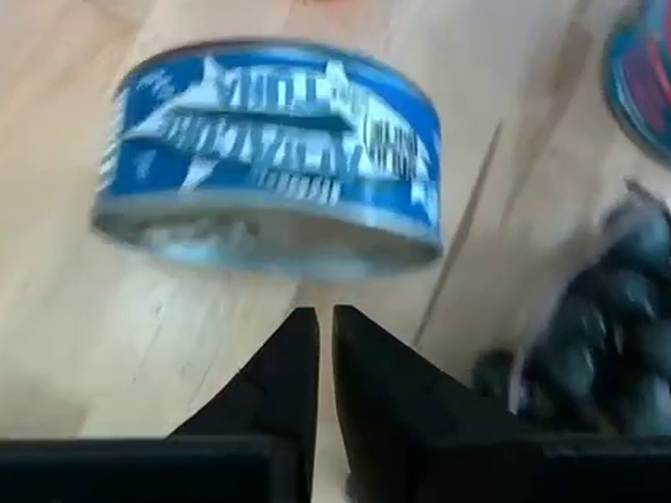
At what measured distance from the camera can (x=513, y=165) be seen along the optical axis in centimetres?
19.5

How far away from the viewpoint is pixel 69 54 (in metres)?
0.170

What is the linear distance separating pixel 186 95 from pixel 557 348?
0.118 meters

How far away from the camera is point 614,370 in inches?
5.87

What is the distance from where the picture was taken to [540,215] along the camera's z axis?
0.636 feet

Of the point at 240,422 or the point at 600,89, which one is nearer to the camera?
the point at 240,422

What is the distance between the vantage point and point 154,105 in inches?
3.88

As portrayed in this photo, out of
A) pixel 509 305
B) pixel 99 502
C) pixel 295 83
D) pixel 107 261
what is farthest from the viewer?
pixel 509 305

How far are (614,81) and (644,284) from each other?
83 millimetres

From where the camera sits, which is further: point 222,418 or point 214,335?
point 214,335

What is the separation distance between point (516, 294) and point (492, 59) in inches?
3.47

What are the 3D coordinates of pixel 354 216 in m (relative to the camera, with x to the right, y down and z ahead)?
(0.003, -0.006, 0.096)

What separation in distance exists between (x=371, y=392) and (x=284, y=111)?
0.169ft

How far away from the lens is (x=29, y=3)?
0.169 metres

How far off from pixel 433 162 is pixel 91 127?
119 millimetres

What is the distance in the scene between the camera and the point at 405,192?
10.4cm

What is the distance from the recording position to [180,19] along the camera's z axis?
0.587 ft

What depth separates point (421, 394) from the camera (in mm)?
70

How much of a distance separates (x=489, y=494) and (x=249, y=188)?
0.205ft

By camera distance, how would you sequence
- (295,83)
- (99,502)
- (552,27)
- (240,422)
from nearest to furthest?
(99,502), (240,422), (295,83), (552,27)

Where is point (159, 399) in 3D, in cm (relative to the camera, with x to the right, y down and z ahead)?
(-5.6, 4.7, 16.0)

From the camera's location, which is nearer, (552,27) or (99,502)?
(99,502)

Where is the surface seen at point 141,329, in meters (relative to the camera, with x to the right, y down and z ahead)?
(-0.063, 0.025, 0.162)
